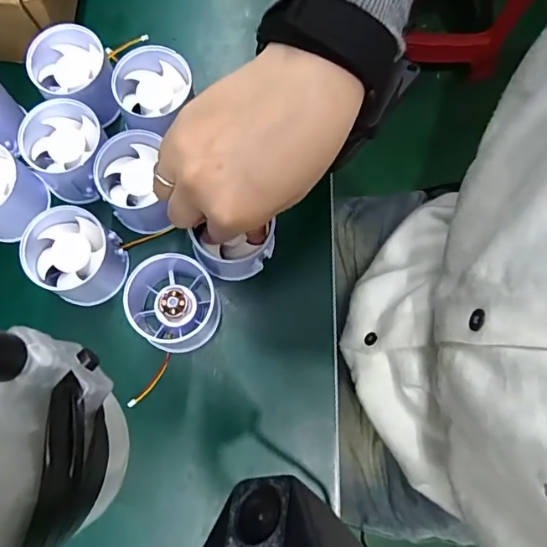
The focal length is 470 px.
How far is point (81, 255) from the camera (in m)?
0.276
